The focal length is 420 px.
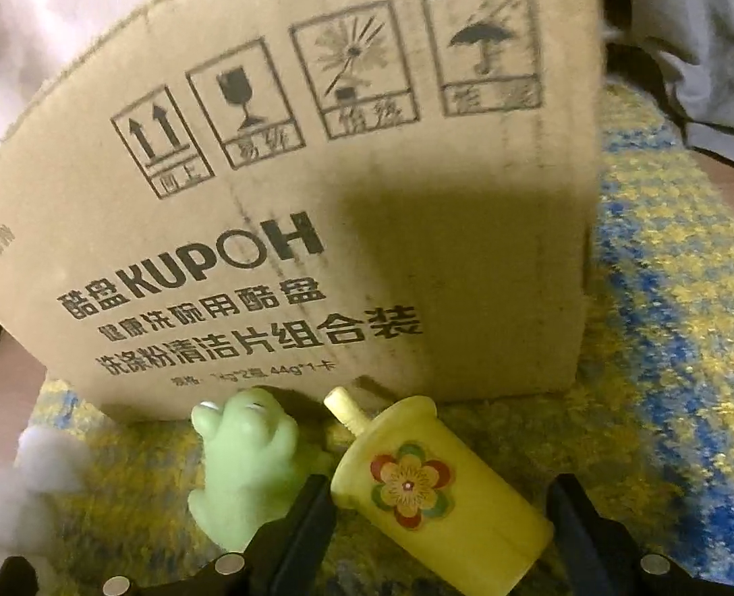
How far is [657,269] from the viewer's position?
0.532ft

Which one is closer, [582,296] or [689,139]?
[582,296]

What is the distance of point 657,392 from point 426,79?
134 millimetres

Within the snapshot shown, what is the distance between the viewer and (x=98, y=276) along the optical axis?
0.109m

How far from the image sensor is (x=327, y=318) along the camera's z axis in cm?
11.4

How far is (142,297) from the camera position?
0.115 m

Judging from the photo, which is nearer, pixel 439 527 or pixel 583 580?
pixel 583 580

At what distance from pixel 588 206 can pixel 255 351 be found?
104 millimetres

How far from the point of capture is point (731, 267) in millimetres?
148

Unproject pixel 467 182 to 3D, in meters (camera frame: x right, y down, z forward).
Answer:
(0.019, -0.023, 0.078)

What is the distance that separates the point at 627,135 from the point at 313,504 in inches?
12.30

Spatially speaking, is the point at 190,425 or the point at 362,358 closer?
the point at 362,358

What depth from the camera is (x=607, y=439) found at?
0.119 metres

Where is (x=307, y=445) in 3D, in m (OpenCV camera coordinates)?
(-0.022, 0.051, 0.139)

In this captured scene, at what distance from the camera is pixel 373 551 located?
0.120m

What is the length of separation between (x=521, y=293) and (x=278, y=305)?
0.063 metres

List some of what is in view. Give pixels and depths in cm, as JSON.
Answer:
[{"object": "green frog toy", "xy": [249, 458], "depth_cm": 12.3}, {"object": "yellow toy cup", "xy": [435, 499], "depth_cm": 9.1}, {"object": "cardboard box", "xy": [314, 195], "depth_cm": 8.5}]

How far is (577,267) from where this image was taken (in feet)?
0.295
